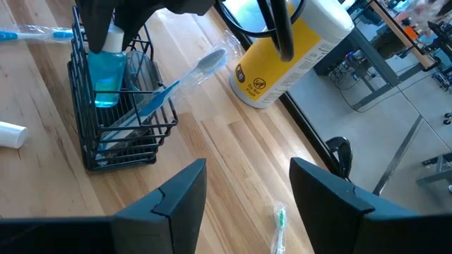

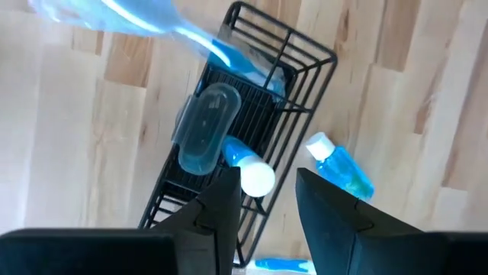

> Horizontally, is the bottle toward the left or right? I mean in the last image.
right
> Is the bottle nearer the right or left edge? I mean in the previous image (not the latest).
left
